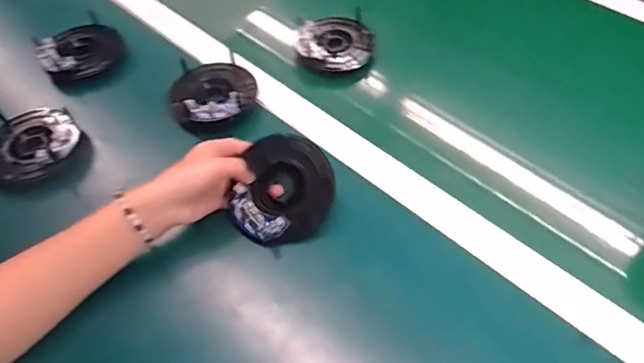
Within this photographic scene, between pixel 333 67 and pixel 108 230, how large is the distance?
33.1cm

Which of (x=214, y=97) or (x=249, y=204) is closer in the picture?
(x=249, y=204)

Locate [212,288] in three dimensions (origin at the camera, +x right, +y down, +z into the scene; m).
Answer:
(-0.100, 0.098, 0.440)

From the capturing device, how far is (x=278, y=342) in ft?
1.37

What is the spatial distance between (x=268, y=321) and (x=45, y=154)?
293 millimetres

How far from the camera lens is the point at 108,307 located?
427 millimetres

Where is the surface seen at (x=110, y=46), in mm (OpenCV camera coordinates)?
(-274, -175, 626)

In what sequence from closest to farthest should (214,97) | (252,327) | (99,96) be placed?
(252,327), (214,97), (99,96)

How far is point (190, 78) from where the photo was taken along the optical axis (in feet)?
1.90

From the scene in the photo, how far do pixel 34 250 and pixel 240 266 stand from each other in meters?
0.17

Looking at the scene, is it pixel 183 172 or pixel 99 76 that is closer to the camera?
pixel 183 172

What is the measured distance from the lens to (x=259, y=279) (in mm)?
447

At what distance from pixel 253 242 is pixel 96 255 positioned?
13.7 cm

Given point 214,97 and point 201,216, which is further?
point 214,97

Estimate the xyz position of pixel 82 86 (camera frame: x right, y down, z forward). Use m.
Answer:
(-0.302, -0.120, 0.608)

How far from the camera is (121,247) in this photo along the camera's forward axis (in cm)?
42.2

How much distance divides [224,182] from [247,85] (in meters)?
0.16

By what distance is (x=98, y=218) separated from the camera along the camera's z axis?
407 mm

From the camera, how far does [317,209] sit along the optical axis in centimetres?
45.0

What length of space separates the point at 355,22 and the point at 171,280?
40.2 cm

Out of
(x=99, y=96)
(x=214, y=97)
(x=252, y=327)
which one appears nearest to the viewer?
(x=252, y=327)

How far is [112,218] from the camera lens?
40.9 cm

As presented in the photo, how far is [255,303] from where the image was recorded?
17.10 inches
